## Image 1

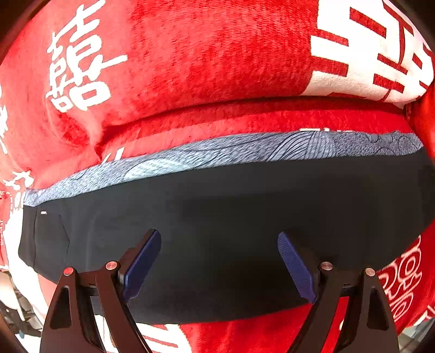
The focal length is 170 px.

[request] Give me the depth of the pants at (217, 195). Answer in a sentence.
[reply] The camera's distance to the pants at (217, 195) comes out to 0.148 metres.
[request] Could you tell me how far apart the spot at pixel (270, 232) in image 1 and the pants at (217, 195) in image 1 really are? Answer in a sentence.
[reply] The spot at pixel (270, 232) in image 1 and the pants at (217, 195) in image 1 sit about 0.056 metres from each other.
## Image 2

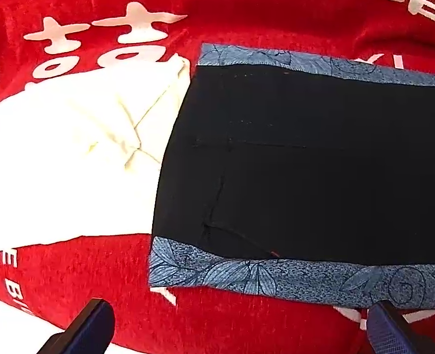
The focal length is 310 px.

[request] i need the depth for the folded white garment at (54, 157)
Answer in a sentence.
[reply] From the lens, the folded white garment at (54, 157) is about 0.418 metres away.
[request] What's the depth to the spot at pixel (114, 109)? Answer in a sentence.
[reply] The camera's distance to the spot at pixel (114, 109) comes out to 0.433 metres.
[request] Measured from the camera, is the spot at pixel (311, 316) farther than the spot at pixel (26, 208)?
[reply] no
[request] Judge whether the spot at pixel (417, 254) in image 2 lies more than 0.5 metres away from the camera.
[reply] no
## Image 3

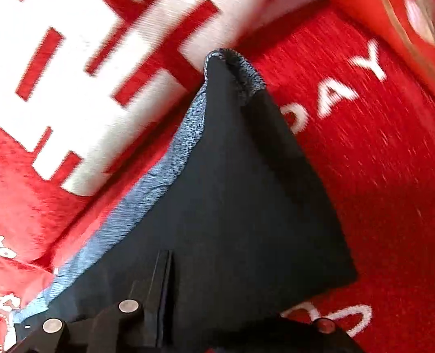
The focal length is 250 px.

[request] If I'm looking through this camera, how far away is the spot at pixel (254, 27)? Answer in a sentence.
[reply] The spot at pixel (254, 27) is at a depth of 0.214 metres.
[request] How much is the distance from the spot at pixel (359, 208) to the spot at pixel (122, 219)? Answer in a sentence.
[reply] The vector from the spot at pixel (359, 208) to the spot at pixel (122, 219) has a length of 0.203 metres.
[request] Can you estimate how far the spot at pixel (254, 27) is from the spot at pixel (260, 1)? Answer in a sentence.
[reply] The distance of the spot at pixel (260, 1) from the spot at pixel (254, 27) is about 0.037 metres.
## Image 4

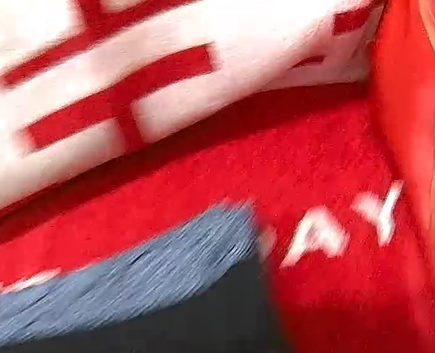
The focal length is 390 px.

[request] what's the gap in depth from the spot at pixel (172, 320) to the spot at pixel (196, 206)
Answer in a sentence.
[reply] Taking the spot at pixel (172, 320) as the reference, the spot at pixel (196, 206) is farther away by 0.048 metres.
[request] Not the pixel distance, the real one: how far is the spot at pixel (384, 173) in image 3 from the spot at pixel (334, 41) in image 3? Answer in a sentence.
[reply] The vector from the spot at pixel (384, 173) in image 3 to the spot at pixel (334, 41) in image 3 has a length of 0.122 metres.
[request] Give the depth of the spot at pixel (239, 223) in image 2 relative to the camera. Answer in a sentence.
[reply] In camera coordinates, the spot at pixel (239, 223) in image 2 has a depth of 0.328 metres.
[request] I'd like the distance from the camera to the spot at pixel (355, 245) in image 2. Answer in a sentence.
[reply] The estimated depth of the spot at pixel (355, 245) in image 2 from the camera is 0.303 metres.
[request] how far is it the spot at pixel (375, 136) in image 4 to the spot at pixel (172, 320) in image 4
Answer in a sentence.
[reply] A straight line from the spot at pixel (375, 136) in image 4 to the spot at pixel (172, 320) in image 4 would be 0.165 metres long.
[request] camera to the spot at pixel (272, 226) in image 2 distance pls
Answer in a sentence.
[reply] Relative to the camera, the spot at pixel (272, 226) in image 2 sits at a depth of 0.322 metres.
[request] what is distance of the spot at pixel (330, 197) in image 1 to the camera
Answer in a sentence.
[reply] The camera depth at the spot at pixel (330, 197) in image 1 is 0.127 metres.
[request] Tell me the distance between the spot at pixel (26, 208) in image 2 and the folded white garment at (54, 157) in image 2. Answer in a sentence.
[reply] The distance separating the spot at pixel (26, 208) in image 2 and the folded white garment at (54, 157) in image 2 is roughly 0.089 metres.
